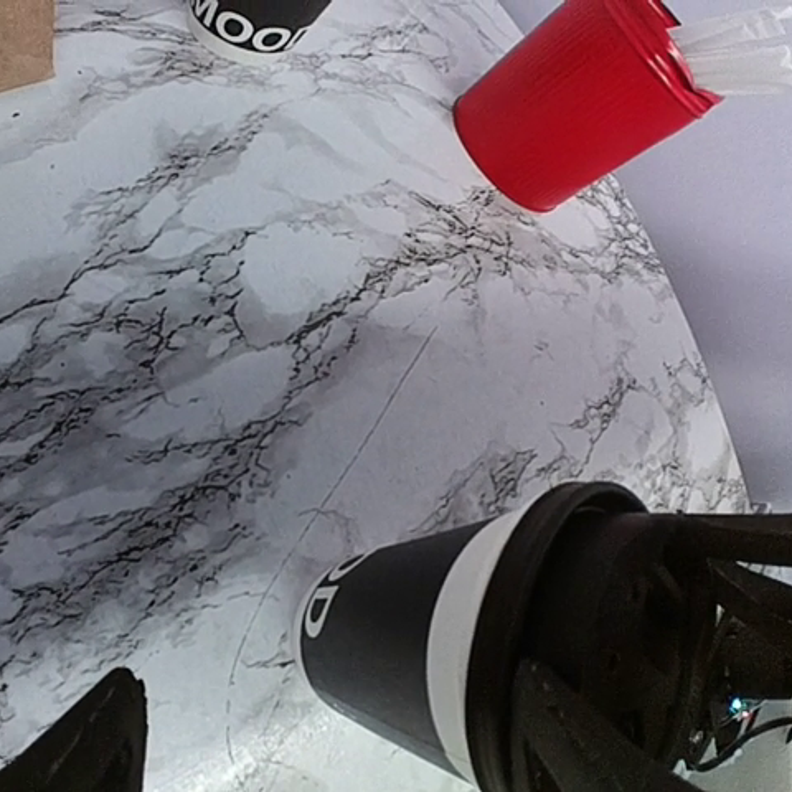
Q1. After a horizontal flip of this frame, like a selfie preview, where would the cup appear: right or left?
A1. right

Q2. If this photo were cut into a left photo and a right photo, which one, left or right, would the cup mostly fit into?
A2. left

